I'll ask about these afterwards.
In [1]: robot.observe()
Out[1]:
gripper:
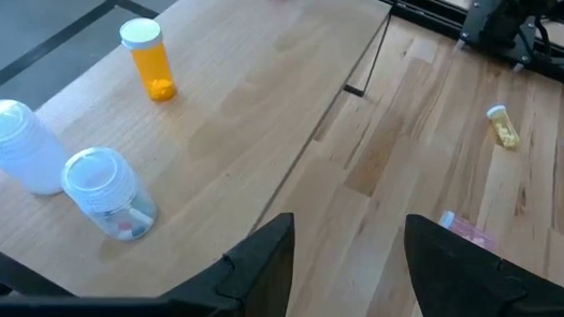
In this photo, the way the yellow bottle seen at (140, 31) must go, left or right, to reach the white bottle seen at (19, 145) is left.
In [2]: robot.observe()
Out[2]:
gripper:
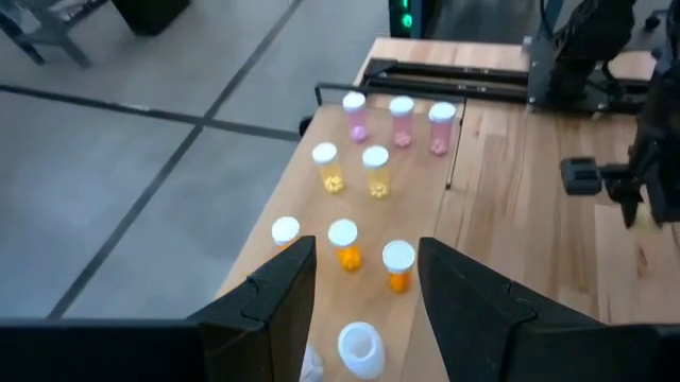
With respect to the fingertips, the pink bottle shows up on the right side of the frame.
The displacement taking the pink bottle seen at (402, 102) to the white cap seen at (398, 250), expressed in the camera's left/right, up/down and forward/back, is 2.2 cm left, 15.2 cm down and 10.7 cm back.
